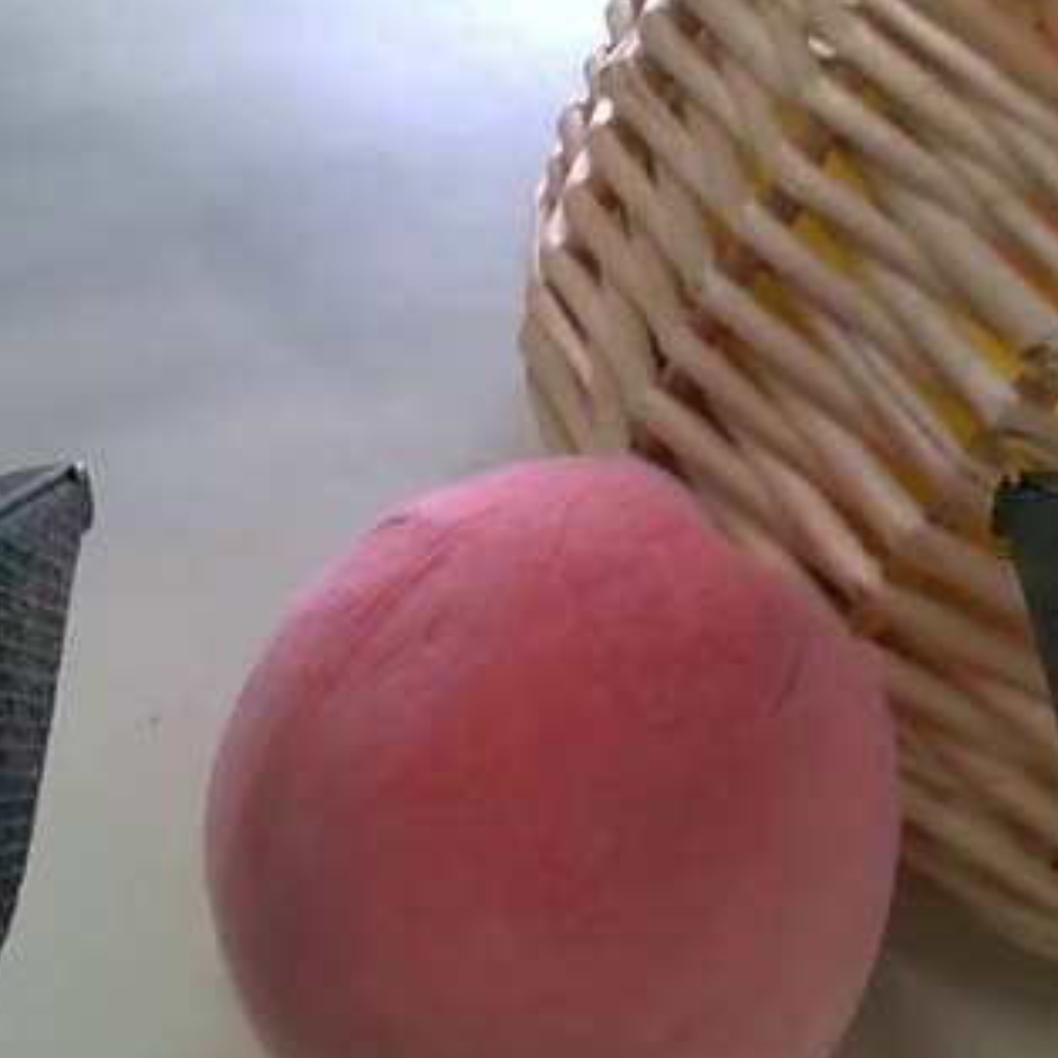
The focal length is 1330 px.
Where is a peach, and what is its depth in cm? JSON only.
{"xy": [554, 820], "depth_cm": 10.9}
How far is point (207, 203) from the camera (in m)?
0.252
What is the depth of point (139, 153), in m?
0.260
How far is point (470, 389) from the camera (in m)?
0.227
